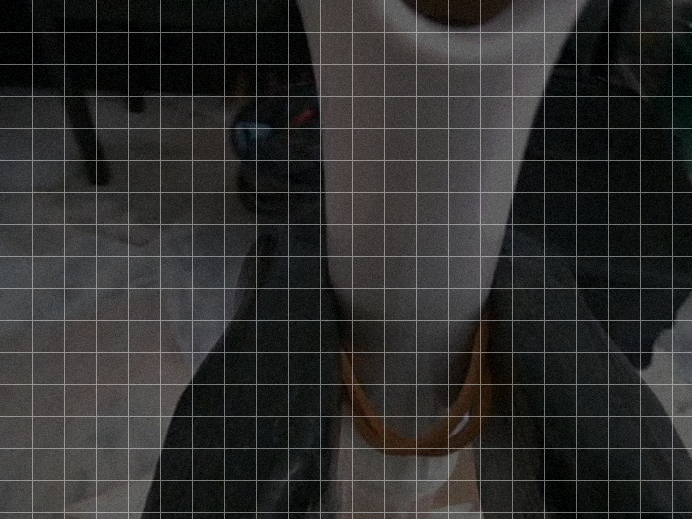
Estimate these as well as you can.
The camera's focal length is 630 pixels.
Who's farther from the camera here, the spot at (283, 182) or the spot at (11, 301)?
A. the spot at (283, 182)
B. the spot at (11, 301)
B
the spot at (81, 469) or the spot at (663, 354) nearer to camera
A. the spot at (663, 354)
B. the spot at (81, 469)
B
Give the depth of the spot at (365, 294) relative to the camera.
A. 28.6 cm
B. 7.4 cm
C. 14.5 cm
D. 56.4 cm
B
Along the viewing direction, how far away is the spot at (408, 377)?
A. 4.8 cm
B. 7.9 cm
B
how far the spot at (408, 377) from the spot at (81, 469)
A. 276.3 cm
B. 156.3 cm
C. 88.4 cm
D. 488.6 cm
C
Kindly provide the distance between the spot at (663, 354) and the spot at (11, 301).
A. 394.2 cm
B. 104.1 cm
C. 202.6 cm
B
